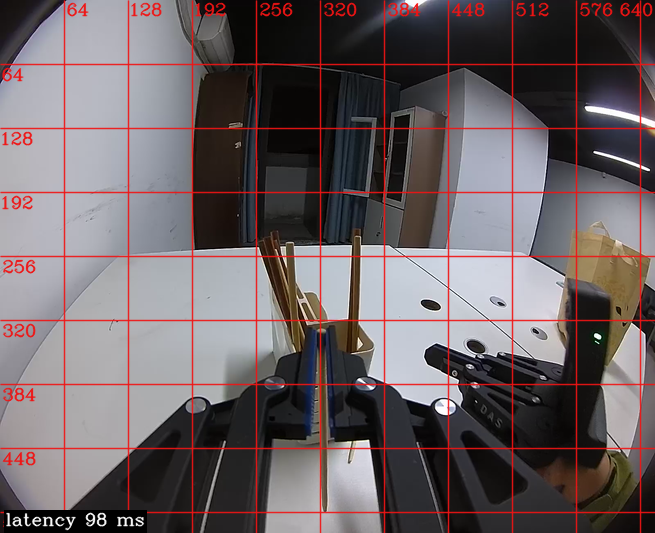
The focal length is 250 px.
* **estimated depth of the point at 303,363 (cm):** 9.1
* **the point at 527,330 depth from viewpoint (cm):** 53.3
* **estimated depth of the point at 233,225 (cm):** 224.3
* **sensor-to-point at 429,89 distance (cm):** 214.3
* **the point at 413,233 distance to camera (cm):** 245.8
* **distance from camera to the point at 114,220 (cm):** 76.5
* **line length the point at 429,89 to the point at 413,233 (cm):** 176.8
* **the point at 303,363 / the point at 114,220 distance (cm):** 113.7
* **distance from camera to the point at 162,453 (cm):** 4.4
